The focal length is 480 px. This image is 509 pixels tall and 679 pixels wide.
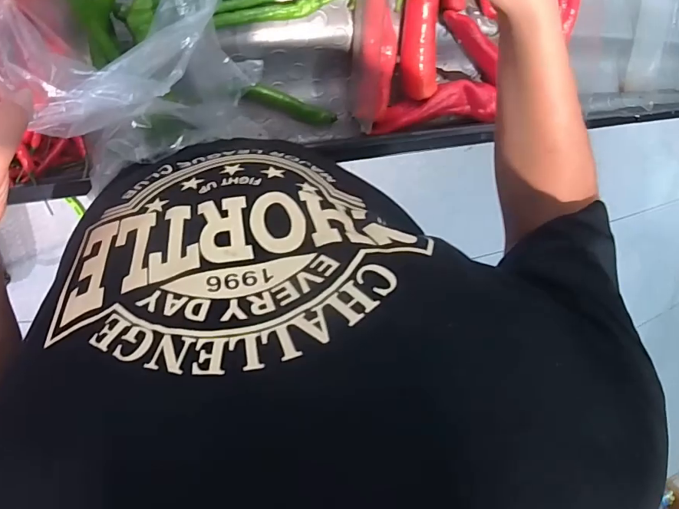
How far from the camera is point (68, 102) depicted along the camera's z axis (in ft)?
0.808

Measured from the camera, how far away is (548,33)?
0.294 m

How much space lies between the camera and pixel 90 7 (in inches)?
12.55

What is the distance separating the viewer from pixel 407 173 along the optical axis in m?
1.673

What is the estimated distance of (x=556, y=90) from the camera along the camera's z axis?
320mm

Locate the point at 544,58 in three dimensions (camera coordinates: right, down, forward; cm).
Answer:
(16.0, -13.4, 30.6)

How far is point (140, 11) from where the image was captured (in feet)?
1.097

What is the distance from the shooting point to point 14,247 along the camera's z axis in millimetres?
1209

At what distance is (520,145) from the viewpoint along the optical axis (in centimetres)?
36.5

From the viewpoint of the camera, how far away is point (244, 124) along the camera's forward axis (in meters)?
0.506
